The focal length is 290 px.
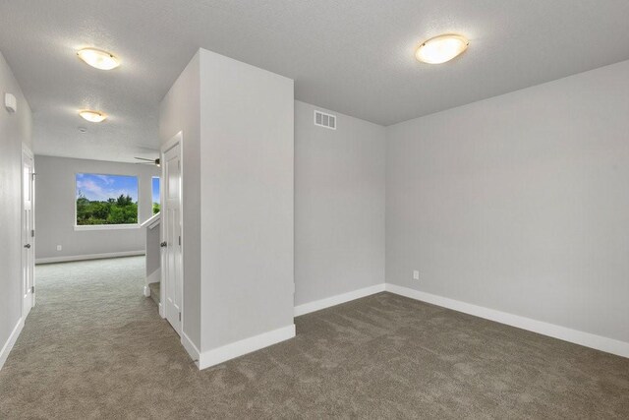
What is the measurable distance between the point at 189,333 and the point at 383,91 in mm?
3354

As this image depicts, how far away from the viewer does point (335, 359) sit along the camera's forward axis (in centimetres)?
267

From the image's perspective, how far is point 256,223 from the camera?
2.86 m

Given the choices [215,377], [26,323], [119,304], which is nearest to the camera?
[215,377]

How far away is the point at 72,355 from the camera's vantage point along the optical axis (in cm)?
274

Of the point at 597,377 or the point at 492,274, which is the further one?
the point at 492,274

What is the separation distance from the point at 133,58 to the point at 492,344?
4.44m

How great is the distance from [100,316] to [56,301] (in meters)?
1.22

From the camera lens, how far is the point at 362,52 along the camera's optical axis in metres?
2.61

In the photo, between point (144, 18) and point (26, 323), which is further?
point (26, 323)

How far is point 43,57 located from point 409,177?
447 cm

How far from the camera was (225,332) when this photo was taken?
8.70ft

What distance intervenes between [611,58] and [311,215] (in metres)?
3.39

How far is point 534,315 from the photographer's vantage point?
3285 mm

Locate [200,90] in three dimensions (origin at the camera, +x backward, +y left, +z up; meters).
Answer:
(-2.51, 0.97, 1.02)

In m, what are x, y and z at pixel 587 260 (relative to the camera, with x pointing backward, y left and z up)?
(-2.94, -2.74, -0.50)

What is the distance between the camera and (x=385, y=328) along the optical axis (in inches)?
133

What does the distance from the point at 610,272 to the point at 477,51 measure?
2.46 meters

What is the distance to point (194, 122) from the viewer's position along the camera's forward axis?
8.67 ft

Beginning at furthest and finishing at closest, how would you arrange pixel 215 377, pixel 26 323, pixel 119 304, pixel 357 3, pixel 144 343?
pixel 119 304 > pixel 26 323 > pixel 144 343 > pixel 215 377 > pixel 357 3

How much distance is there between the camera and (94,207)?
8109 mm

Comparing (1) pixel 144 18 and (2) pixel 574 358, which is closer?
(1) pixel 144 18

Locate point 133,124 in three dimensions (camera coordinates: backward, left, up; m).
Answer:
(-4.83, 2.99, 1.41)
